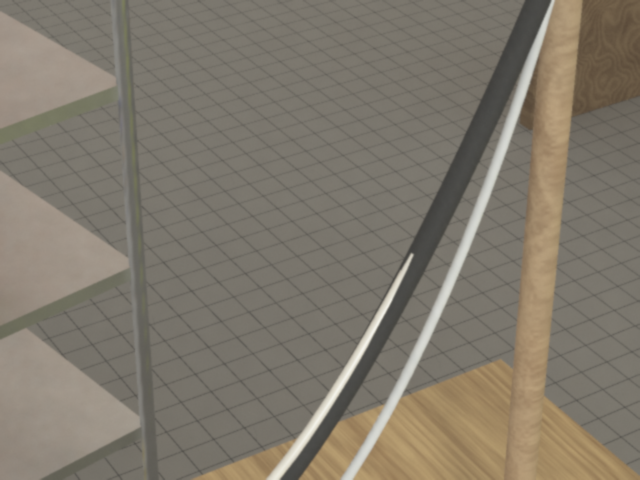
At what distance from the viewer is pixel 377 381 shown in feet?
8.334

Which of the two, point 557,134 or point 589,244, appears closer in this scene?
point 557,134

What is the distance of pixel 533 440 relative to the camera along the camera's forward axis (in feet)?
2.893

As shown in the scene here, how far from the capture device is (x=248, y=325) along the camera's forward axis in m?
2.666

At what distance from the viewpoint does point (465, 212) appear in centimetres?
296.7

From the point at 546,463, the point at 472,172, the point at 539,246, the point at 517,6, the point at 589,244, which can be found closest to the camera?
the point at 472,172

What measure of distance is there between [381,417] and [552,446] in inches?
13.08

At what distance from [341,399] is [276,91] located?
8.675 feet

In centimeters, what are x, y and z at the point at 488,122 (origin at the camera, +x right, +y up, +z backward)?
(7.7, 5.3, -74.3)

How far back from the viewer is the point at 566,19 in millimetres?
748

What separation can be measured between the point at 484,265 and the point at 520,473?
6.351 feet

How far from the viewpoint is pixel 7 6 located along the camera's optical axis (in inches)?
146.41

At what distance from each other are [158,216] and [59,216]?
3.974 ft

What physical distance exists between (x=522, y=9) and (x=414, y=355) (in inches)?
6.79

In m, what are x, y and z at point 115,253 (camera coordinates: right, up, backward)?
(-0.210, -0.014, -1.679)

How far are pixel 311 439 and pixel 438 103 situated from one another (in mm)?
2612

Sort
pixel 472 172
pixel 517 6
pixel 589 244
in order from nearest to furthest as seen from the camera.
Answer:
pixel 472 172, pixel 589 244, pixel 517 6

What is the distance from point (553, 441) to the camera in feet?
3.595

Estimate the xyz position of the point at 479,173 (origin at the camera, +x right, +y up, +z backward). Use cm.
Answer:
(30.1, 12.5, -308.6)

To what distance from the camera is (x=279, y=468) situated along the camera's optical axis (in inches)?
29.45

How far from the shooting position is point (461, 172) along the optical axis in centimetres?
74.7

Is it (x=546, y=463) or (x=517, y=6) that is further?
(x=517, y=6)

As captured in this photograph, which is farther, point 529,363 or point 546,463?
point 546,463
